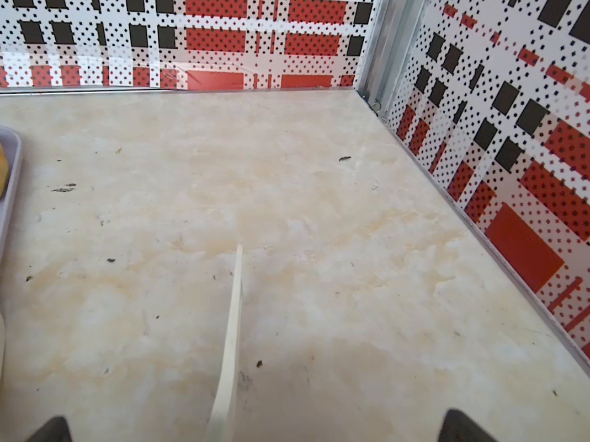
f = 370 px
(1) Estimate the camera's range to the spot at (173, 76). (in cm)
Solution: around 42.6 cm
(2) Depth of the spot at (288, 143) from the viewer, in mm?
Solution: around 349 mm
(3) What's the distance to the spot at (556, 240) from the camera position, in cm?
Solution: around 31.4 cm
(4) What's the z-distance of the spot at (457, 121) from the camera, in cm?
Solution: around 39.6 cm
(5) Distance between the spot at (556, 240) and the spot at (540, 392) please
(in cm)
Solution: around 14.0 cm
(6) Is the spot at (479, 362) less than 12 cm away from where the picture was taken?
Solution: no
